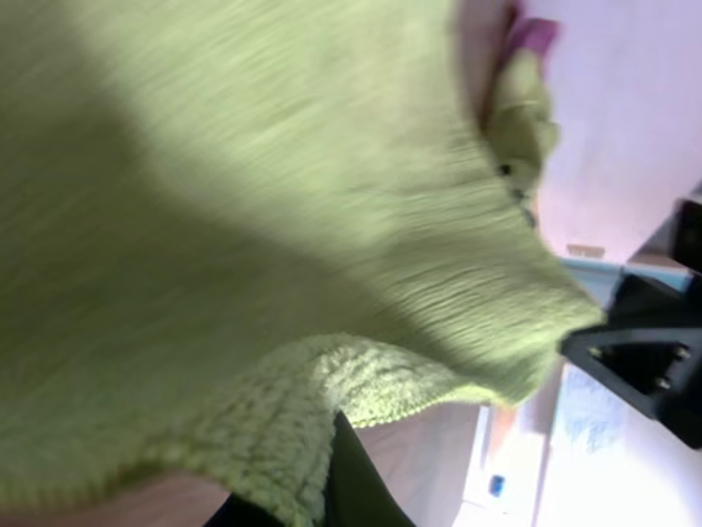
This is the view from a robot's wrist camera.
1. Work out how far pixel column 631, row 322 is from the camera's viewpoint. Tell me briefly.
About 10.9 in.
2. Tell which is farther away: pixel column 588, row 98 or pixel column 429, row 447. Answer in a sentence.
Pixel column 588, row 98 is further.
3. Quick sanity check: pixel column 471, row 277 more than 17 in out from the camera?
No
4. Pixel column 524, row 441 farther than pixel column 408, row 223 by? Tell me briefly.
About 128.1 in.
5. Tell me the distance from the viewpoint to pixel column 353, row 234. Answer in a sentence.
Pixel column 353, row 234 sits about 8.7 in away.
